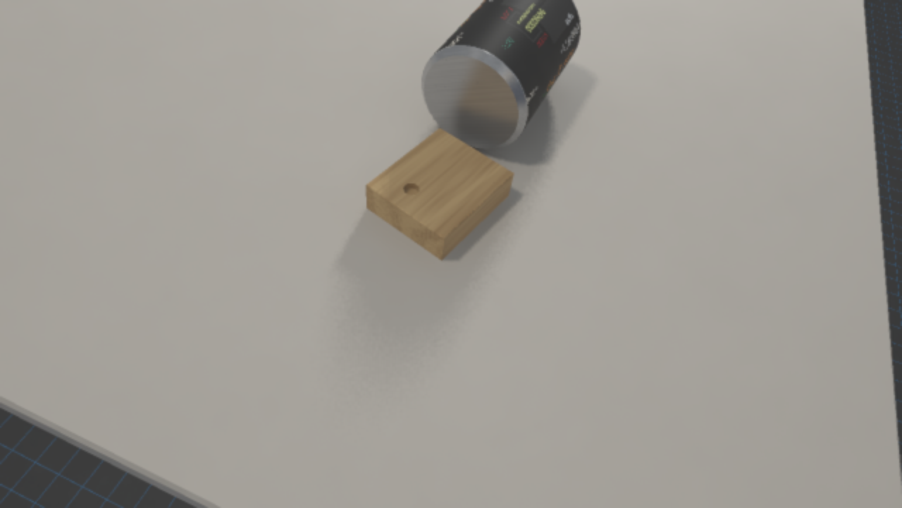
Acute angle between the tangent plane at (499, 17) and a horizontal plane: 8°
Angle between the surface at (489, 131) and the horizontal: 90°
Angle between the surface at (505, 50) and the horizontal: 18°
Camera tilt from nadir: 37°
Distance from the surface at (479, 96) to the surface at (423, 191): 7.1 centimeters
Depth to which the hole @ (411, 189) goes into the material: 0.4 centimeters
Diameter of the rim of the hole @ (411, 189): 0.9 centimeters
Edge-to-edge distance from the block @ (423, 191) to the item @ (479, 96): 1.2 centimeters
